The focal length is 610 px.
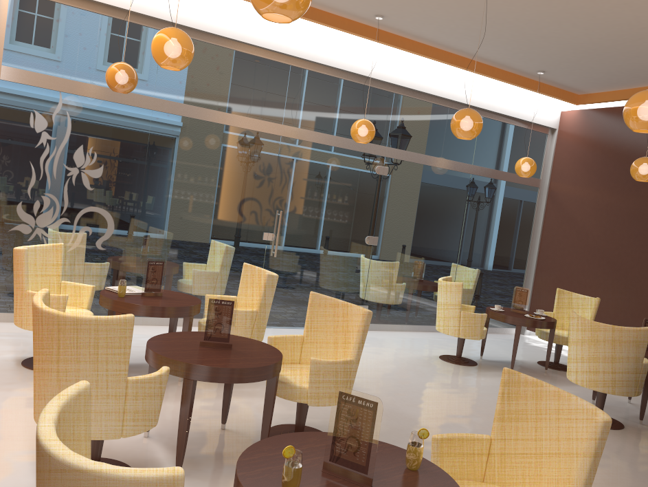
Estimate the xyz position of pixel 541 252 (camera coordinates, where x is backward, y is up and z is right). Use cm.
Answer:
(-1018, -15, 365)

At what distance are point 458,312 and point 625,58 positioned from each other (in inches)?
147

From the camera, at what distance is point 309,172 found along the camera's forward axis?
8046 mm

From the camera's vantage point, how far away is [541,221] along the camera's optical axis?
402 inches

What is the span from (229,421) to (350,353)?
105cm

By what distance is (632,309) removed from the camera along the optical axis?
8665mm

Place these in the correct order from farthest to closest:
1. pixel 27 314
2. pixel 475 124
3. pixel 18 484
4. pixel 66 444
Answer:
1. pixel 475 124
2. pixel 27 314
3. pixel 18 484
4. pixel 66 444

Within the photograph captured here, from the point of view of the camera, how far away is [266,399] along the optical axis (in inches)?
153

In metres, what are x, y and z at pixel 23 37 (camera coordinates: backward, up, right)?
(-6.26, 2.11, -3.08)

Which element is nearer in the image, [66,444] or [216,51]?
[66,444]

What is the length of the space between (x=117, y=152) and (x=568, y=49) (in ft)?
18.1

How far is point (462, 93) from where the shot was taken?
903 centimetres

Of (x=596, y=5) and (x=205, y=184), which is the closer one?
(x=596, y=5)

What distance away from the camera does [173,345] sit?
3.88 meters

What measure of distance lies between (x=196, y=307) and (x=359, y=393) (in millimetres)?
3302

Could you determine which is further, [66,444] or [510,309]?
[510,309]

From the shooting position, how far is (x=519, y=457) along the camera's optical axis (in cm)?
294

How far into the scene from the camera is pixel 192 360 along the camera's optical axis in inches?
142

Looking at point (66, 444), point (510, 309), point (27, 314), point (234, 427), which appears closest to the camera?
point (66, 444)

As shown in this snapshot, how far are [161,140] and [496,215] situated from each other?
5449mm

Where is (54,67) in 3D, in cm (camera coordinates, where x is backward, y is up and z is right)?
(-643, 186, -283)

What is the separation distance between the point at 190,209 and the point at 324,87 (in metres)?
2.40

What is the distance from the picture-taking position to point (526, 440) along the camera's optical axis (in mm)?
2930
